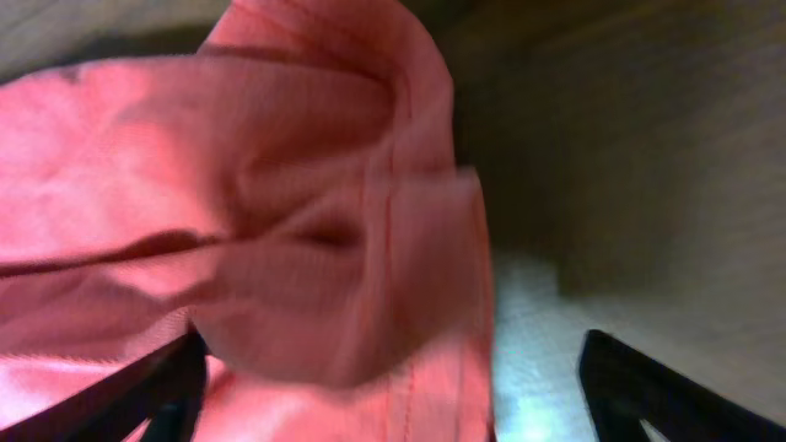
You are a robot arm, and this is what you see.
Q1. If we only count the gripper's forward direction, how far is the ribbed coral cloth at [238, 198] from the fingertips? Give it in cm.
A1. Around 2.4 centimeters to go.

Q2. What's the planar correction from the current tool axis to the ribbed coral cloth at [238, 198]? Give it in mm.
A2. You'd move 39 millimeters left and 33 millimeters up.

